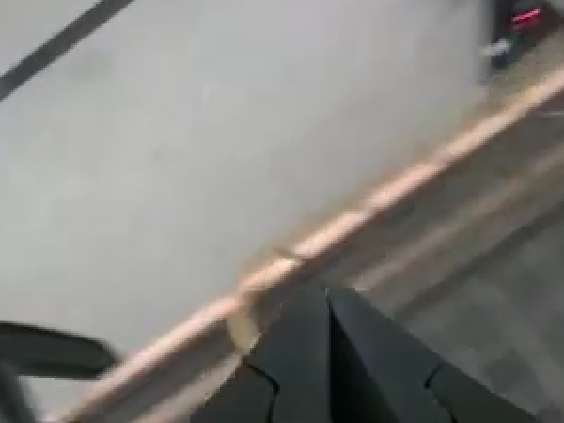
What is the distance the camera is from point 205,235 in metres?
1.286

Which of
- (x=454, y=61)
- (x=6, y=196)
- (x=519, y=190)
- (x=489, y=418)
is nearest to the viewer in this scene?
(x=489, y=418)

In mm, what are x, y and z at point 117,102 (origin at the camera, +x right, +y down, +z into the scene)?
(-397, -263, 1457)

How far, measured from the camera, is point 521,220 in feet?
0.947

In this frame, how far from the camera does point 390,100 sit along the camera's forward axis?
125.4 cm

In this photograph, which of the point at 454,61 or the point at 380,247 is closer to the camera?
the point at 380,247

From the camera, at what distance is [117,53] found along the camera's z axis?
1.503m

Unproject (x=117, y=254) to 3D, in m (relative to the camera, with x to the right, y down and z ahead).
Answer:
(-0.363, 0.095, 1.335)

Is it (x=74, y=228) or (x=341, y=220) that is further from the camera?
(x=74, y=228)

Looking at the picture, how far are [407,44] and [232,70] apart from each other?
15.47 inches

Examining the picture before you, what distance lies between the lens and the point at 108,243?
4.432 ft

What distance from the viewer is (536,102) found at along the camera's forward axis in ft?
0.938

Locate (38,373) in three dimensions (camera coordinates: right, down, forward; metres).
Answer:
(-0.132, 0.088, 0.327)

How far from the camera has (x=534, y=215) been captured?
0.944 feet

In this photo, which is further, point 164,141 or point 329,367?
point 164,141

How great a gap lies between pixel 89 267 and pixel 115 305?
4.49 inches

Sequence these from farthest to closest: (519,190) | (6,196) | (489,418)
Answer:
(6,196)
(519,190)
(489,418)

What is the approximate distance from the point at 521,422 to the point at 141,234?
1.313 meters

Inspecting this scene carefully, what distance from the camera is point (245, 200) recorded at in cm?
128.4

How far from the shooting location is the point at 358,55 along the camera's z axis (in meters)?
1.305

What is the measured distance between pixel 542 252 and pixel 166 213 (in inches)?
43.79

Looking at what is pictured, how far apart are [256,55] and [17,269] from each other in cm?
74.1
